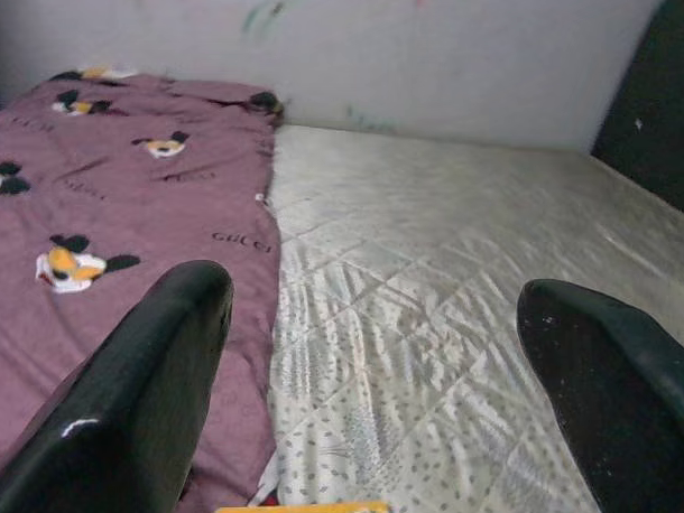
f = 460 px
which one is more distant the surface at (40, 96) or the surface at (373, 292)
Of the surface at (40, 96) and the surface at (373, 292), the one sitting further away is the surface at (40, 96).

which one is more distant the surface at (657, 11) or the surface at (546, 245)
Of the surface at (657, 11) and the surface at (546, 245), the one sitting further away is the surface at (657, 11).

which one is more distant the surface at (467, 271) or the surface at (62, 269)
Of the surface at (467, 271) and the surface at (62, 269), the one sitting further away is the surface at (467, 271).

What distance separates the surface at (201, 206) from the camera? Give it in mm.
In camera coordinates, the surface at (201, 206) has a depth of 831 mm.

